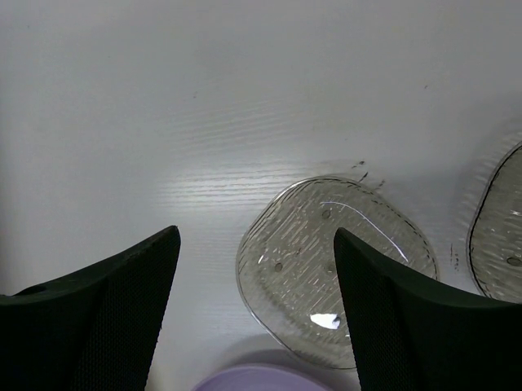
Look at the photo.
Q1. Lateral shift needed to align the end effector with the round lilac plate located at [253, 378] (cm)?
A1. 0.7 centimeters left to line up with the round lilac plate located at [253, 378].

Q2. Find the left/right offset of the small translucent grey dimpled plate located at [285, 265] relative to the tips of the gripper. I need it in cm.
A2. 2.1 centimeters right, roughly.

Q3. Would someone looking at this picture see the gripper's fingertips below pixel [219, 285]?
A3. No.

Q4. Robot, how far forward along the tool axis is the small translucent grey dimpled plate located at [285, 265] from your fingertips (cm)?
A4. Around 4.8 centimeters forward.

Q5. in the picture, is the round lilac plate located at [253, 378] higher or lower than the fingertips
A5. In the picture, the round lilac plate located at [253, 378] appears lower than the fingertips.

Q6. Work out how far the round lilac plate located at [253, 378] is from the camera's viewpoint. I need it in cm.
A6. Looks like 28.0 centimeters.

